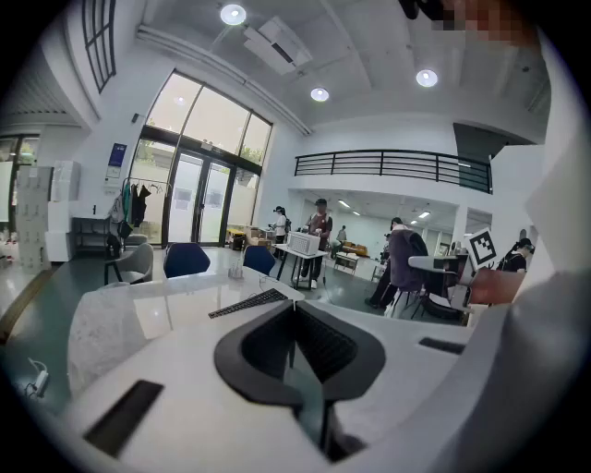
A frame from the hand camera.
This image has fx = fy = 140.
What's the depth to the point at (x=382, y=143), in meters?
3.348 meters
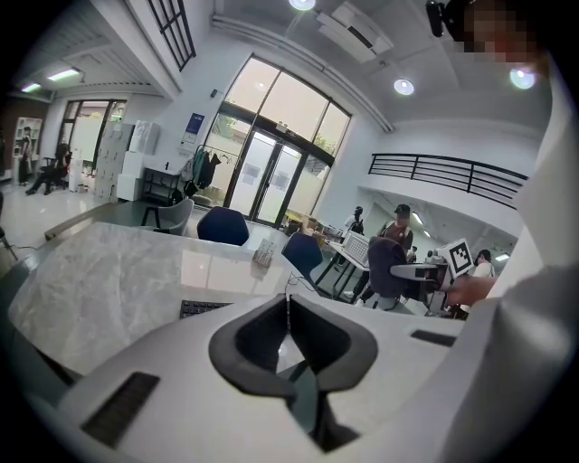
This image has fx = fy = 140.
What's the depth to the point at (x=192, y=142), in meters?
2.342 meters
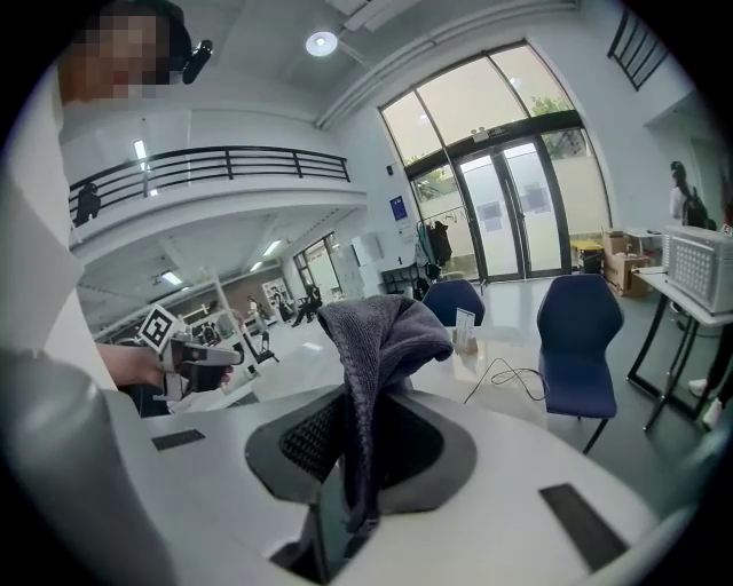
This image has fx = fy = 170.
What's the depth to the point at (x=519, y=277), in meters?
2.581 meters
